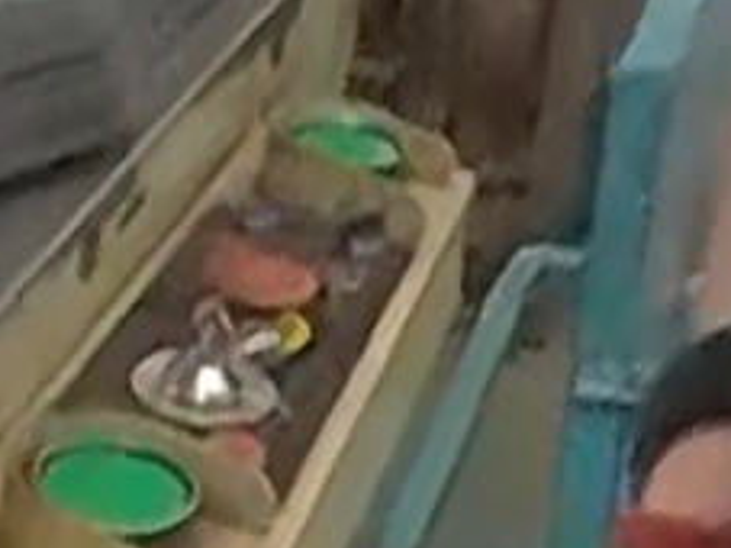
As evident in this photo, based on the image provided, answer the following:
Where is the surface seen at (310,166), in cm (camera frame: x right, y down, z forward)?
(-3.2, -6.4, 125.0)

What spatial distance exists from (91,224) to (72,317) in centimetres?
5.2

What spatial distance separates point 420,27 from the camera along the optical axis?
1.724 metres

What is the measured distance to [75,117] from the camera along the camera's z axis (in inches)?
41.15

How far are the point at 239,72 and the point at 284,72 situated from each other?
93 mm

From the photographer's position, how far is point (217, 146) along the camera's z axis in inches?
49.05

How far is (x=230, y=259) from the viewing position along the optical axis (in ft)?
3.544

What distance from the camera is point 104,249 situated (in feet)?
3.500

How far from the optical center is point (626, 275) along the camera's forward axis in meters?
1.527

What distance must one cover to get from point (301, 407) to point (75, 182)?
160 mm

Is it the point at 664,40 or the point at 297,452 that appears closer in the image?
the point at 297,452

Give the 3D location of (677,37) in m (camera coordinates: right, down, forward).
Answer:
(0.224, -0.171, 1.557)

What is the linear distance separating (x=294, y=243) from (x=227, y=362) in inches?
5.93

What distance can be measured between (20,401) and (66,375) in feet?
0.183

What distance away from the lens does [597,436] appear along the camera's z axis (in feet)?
4.874

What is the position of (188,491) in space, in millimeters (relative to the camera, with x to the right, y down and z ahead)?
(-73, 90, 863)

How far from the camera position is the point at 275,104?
53.33 inches

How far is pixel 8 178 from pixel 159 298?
0.501 feet

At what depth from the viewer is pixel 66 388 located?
40.02 inches
